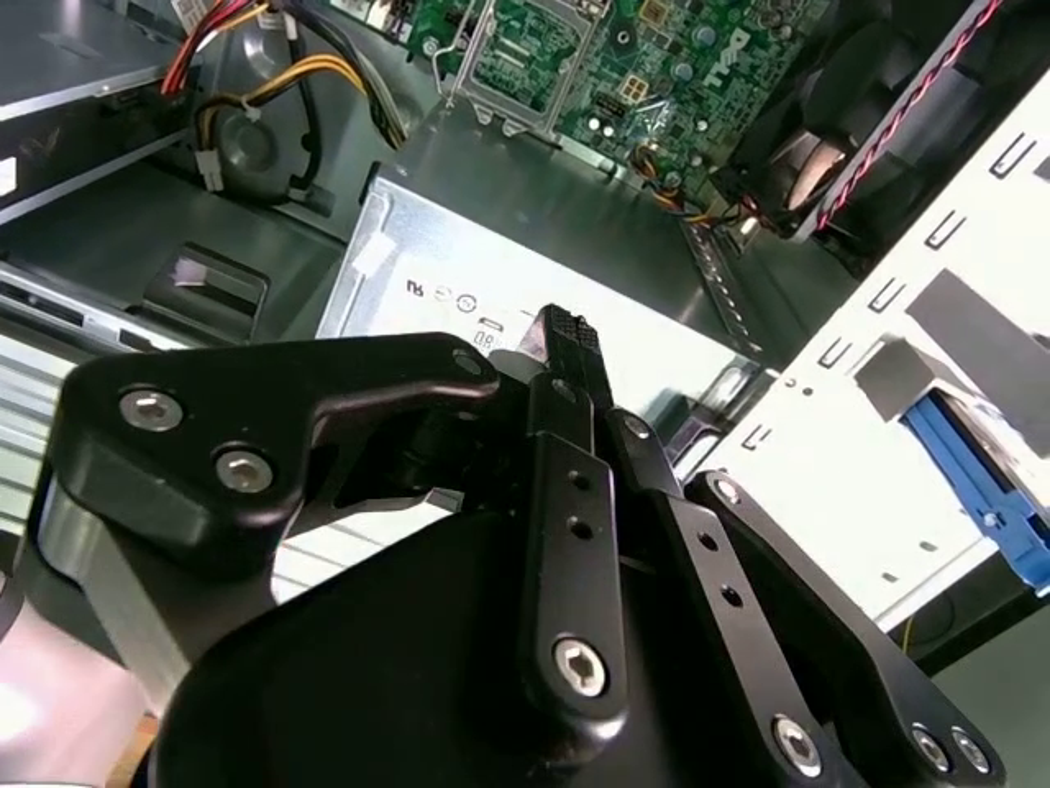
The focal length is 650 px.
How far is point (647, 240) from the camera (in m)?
0.269
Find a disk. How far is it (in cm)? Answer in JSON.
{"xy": [972, 473], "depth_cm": 31.3}
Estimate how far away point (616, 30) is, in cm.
28.5
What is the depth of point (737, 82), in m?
0.296
